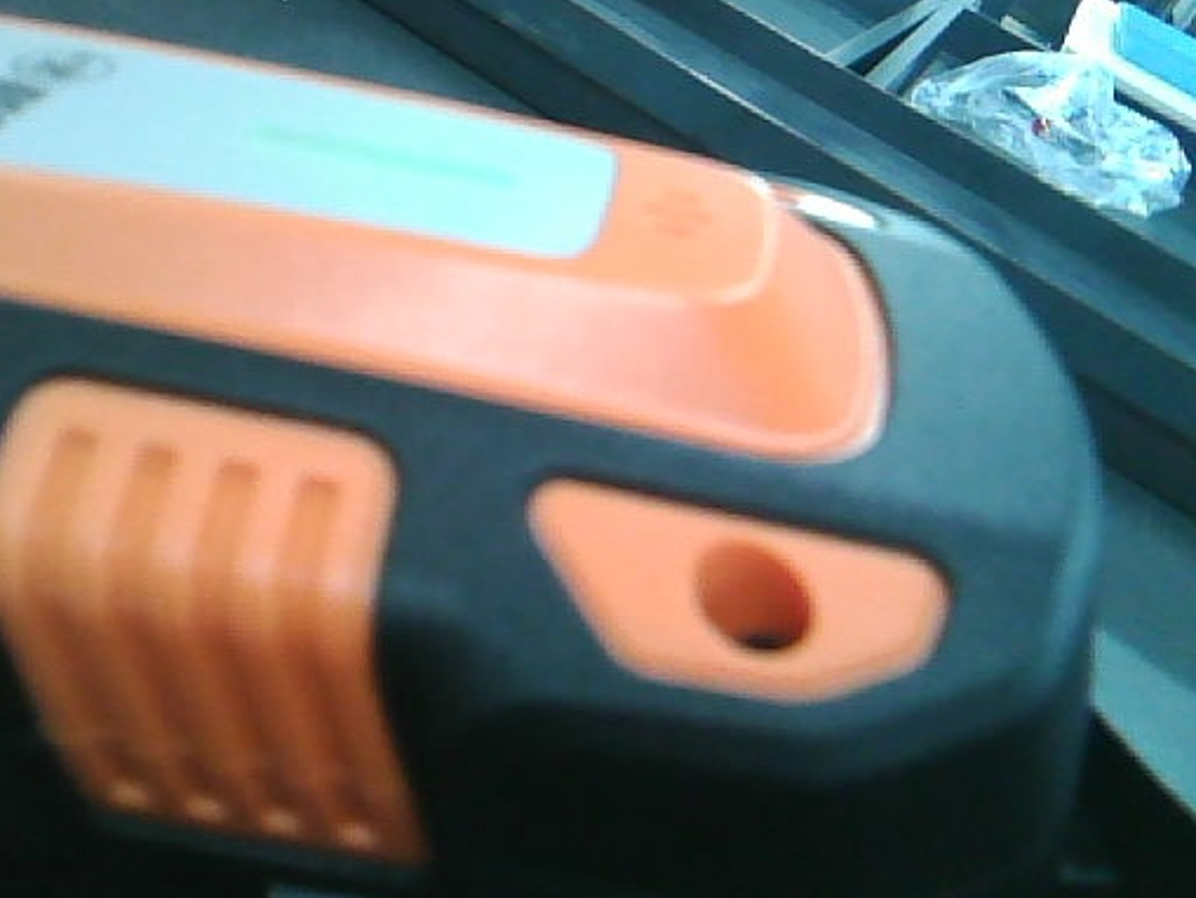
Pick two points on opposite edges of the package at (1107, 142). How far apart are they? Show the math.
Real span ~ 27.2 cm
Edge pixels: (969, 64), (1184, 186)
Apparent span = sqrt((1184 - 969)**2 + (186 - 64)**2) = 247 px
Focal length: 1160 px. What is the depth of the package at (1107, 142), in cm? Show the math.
Distance from the camera = focal length * real span / apparent span = 1160 * 27.2 / 247 = 127.7 cm
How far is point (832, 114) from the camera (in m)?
0.939
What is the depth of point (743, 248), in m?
0.079
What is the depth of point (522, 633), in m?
0.056
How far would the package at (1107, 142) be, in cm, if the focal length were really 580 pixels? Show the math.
Distance from the camera = focal length * real span / apparent span = 580 * 27.2 / 247 = 63.9 cm
